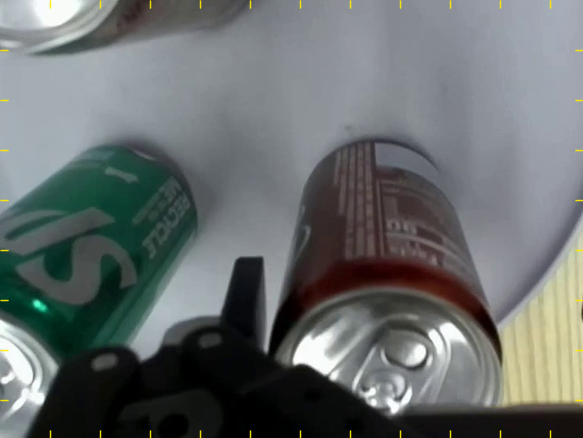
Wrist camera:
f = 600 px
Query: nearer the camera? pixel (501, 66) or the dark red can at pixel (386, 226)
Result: The dark red can at pixel (386, 226)
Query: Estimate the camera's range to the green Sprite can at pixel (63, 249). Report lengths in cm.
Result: 17 centimetres
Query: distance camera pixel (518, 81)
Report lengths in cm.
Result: 20 centimetres
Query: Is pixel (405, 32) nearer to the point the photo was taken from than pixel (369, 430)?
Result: No
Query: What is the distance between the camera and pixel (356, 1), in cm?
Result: 20 centimetres
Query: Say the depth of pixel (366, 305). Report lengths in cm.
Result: 14 centimetres
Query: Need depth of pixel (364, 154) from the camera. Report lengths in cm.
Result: 21 centimetres
